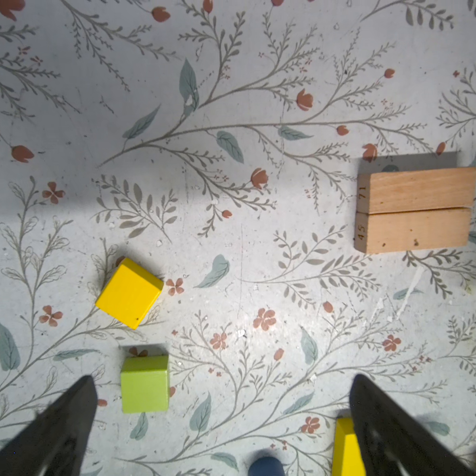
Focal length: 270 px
<question>If the robot collected items in top-down order as shown in the photo, which of the lime-green cube @ (144, 371) or the yellow block @ (347, 458) would be collected earlier?
[a] the yellow block
[b] the lime-green cube</question>
<answer>b</answer>
<question>Sweeping left in the camera image, does the gripper travel away from or toward the yellow cube @ (131, 293)?
[a] away from
[b] toward</question>
<answer>b</answer>
<question>If the picture were rotated 270 degrees clockwise, would the yellow block @ (347, 458) appear above or below the lime-green cube @ (144, 371)?
[a] above
[b] below</question>
<answer>a</answer>
<question>To get the yellow block @ (347, 458) out of the picture by the longest sideways route, do I slide it right or left?
[a] right
[b] left</question>
<answer>b</answer>
